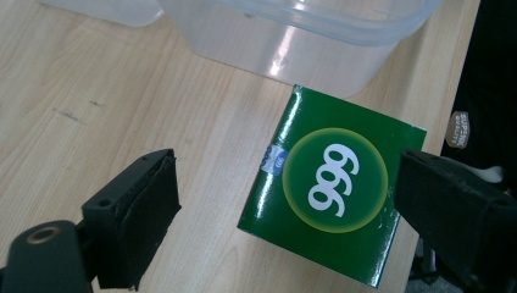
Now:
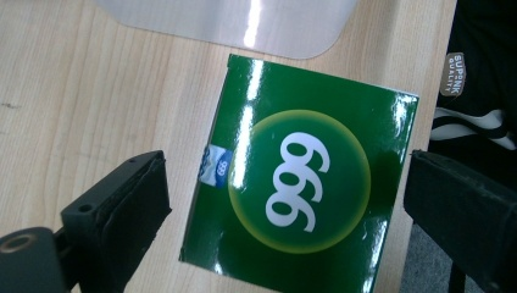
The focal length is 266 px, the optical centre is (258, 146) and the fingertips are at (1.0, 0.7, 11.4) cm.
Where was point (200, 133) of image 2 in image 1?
[246, 144]
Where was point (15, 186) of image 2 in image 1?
[86, 168]
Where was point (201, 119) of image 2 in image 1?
[248, 133]
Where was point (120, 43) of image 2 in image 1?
[192, 67]
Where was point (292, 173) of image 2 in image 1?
[330, 172]
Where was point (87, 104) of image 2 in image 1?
[157, 110]
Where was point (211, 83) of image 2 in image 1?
[260, 107]
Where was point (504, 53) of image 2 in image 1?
[503, 117]
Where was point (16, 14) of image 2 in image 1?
[116, 36]
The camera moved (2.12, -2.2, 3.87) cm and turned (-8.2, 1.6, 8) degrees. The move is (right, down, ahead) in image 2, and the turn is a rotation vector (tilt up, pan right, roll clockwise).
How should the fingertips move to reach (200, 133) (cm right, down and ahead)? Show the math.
Match in image 1: (246, 144)
Lens distortion: small
Without the rotation = (246, 144) rotated by (8.2, -1.6, -8) degrees = (236, 108)
Parallax in x = 236 - 200 = 36 px
Pixels from centre = 236 - 258 = -22 px
Depth = (focal length × move right - pixels from centre × move ahead) / parallax = (266 × 2.12 - (-22) × 3.87) / 36 = (563.92 - (-85.14)) / 36 = 649.06 / 36 = 18.0 cm
Right of the camera = (x - centre x) × depth / focal length = (200 - 258) × 18.0 / 266 = -3.9 cm
Down from the camera = (y - centre y) × depth / focal length = (133 - 146) × 18.0 / 266 = -0.9 cm
Offset = (right, down, depth) - fingertips = (-3.9, -0.9, 18.0) - (1.0, 0.7, 11.4) = (-4.9, -1.6, 6.6) cm
Would closing now pinch that exact spot? no
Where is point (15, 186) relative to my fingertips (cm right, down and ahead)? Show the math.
Match in image 1: (86, 168)
Lens distortion: small
Without the rotation = (86, 168) rotated by (8.2, -1.6, -8) degrees = (79, 155)
Parallax in x = 79 - 15 = 64 px
Pixels from centre = 79 - 258 = -179 px
Depth = (focal length × move right - pixels from centre × move ahead) / parallax = (266 × 2.12 - (-179) × 3.87) / 64 = (563.92 - (-692.73)) / 64 = 1256.65 / 64 = 19.6 cm
Right of the camera ≈ -18.2 cm
Down from the camera ≈ 3.0 cm
Offset = (right, down, depth) - fingertips = (-18.2, 3.0, 19.6) - (1.0, 0.7, 11.4) = (-19.2, 2.3, 8.2) cm
Would closing now pinch that exact spot? no
